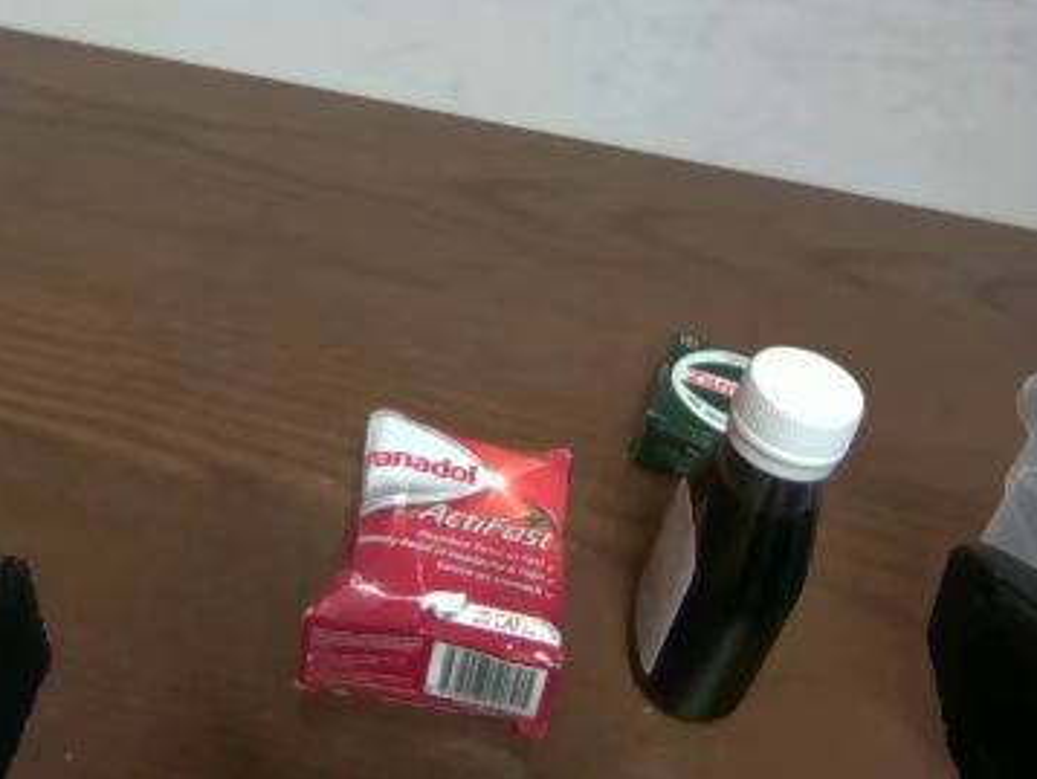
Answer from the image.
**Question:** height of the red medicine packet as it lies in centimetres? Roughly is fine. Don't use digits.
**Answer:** Four centimetres.

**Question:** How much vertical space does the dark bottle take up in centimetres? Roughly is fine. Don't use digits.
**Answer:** Eleven centimetres.

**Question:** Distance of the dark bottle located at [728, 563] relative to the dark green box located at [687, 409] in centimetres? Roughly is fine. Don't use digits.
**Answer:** Twelve centimetres.

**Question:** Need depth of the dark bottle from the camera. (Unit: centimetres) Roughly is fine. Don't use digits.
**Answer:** Twenty-four centimetres.

